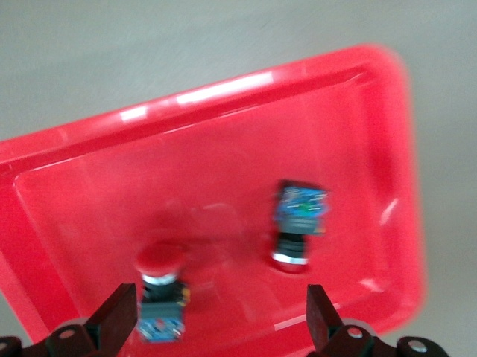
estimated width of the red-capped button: 3.9 centimeters
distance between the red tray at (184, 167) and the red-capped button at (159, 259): 7.7 centimeters
